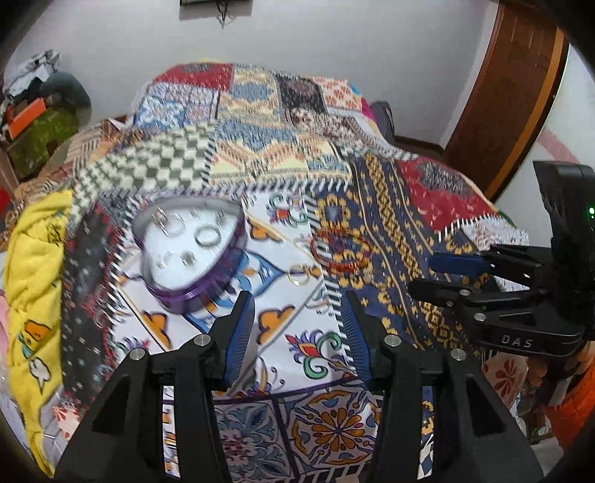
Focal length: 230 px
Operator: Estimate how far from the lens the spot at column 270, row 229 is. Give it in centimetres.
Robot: That's 21.8 cm.
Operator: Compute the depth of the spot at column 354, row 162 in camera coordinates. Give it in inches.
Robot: Roughly 11.1 in.
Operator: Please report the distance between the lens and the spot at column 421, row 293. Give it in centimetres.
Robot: The spot at column 421, row 293 sits about 14.7 cm away.
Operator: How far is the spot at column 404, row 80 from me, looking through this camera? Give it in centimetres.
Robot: Close to 128.8 cm.
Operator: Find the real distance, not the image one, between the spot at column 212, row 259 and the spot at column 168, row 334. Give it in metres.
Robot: Close to 0.066 m.
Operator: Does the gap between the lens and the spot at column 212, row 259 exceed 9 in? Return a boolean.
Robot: false
